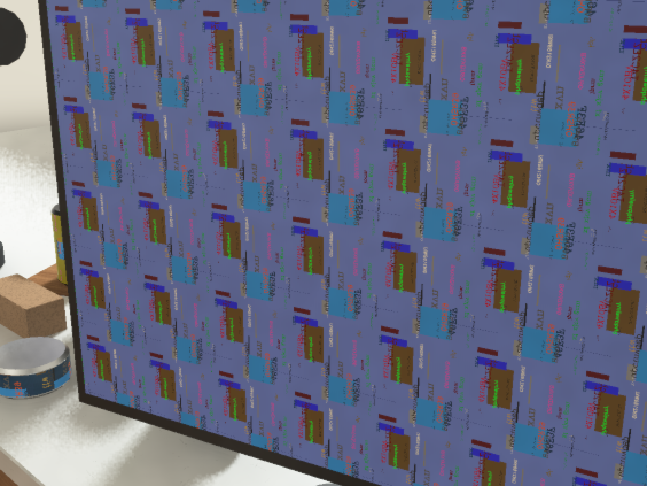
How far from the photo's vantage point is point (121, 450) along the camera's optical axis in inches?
30.49

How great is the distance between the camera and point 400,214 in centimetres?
50.7

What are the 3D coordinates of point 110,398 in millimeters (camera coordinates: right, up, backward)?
(-178, -129, -685)

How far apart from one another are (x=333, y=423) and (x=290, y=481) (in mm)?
174

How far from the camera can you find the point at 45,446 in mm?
781

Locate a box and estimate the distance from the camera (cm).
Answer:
(24, 307), 97.9 cm

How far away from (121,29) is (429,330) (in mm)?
297

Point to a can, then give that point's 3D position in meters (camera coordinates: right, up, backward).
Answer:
[29, 368], at (-0.307, -0.130, -0.854)

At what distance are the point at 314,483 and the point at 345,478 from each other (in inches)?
5.70

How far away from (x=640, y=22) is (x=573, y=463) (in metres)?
0.264

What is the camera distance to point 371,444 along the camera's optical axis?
22.50 inches

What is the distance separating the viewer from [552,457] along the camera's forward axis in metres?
0.509

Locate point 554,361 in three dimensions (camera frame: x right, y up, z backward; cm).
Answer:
(13.8, -7.0, -48.9)

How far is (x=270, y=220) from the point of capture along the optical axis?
0.555m

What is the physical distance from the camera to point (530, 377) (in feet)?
1.639

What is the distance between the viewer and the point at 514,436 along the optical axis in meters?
0.517
